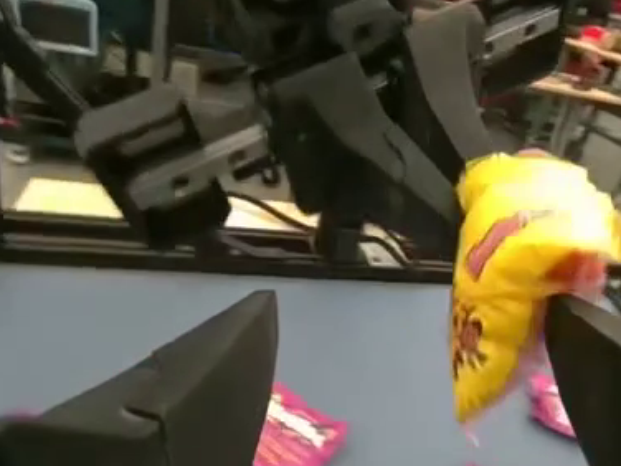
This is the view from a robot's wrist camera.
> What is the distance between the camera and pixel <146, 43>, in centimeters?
248.6 cm.
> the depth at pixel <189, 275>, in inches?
22.5 in.
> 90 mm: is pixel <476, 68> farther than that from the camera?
Yep.
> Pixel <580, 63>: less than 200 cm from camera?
Nope.
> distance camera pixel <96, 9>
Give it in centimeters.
227.0 cm.
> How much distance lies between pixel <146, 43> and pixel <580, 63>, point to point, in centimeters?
281.8 cm.
